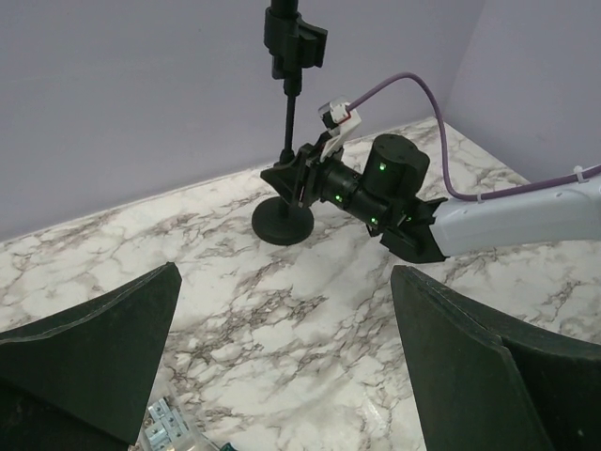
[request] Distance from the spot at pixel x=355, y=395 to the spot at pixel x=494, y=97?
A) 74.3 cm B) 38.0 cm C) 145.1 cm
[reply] A
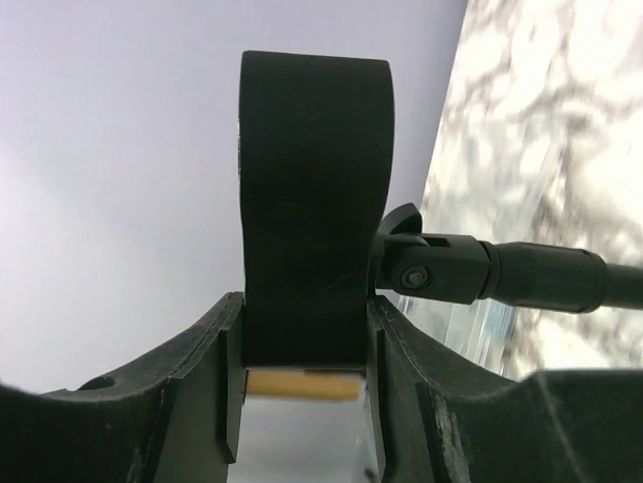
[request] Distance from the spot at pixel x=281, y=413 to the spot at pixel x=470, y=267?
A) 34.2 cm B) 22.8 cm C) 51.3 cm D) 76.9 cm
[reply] D
